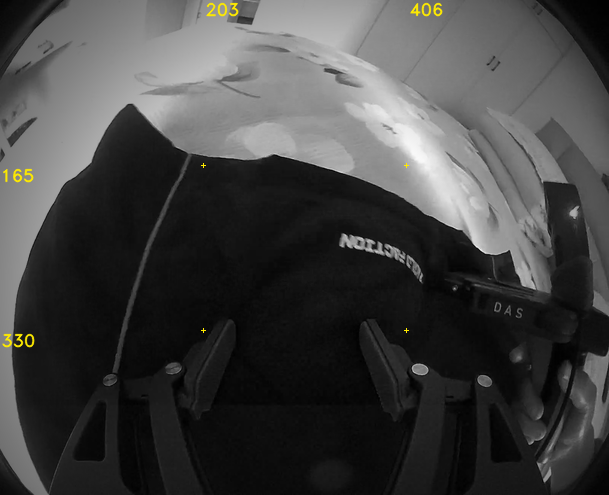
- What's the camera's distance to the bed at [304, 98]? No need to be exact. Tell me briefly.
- Somewhere near 33 cm.
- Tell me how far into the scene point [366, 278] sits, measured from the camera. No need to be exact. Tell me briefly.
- 14 cm from the camera.
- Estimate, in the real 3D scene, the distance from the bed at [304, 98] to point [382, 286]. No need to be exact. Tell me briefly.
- ~35 cm
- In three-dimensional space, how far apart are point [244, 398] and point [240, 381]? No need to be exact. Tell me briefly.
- I'd say 1 cm.
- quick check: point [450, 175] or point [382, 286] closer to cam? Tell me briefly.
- point [382, 286]
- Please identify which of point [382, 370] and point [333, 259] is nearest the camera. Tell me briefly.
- Should be point [382, 370].
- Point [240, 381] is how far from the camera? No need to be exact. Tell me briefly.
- It's roughly 11 cm from the lens.
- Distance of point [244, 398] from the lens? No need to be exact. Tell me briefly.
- About 11 cm from the camera.
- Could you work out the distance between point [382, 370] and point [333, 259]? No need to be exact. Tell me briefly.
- Around 7 cm.
